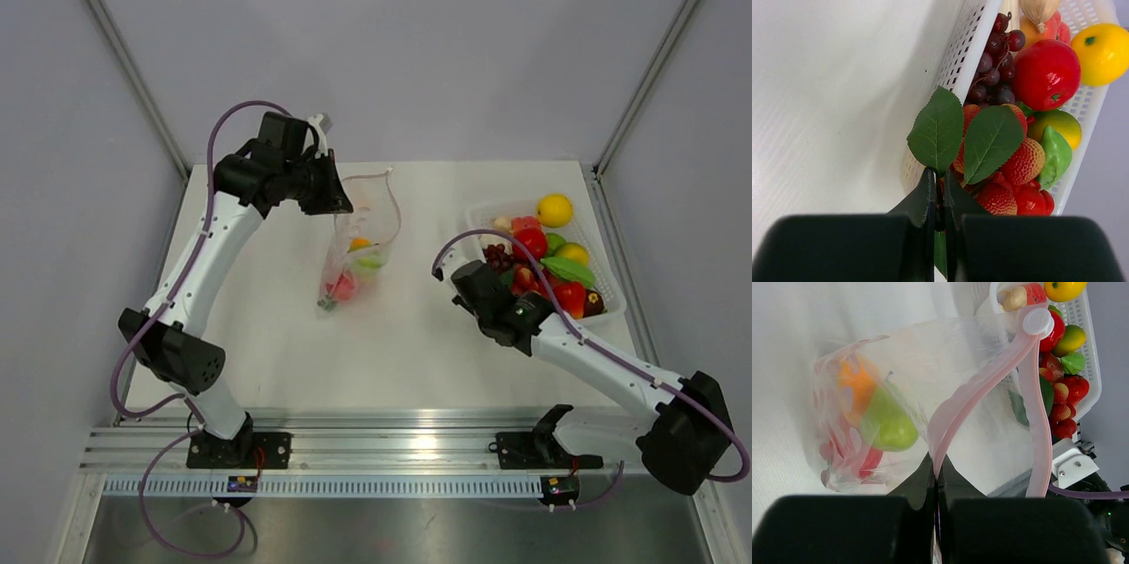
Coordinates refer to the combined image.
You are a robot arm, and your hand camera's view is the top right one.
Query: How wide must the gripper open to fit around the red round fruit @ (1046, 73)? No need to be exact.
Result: About 70 millimeters
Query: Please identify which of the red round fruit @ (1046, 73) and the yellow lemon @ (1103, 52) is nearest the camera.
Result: The red round fruit
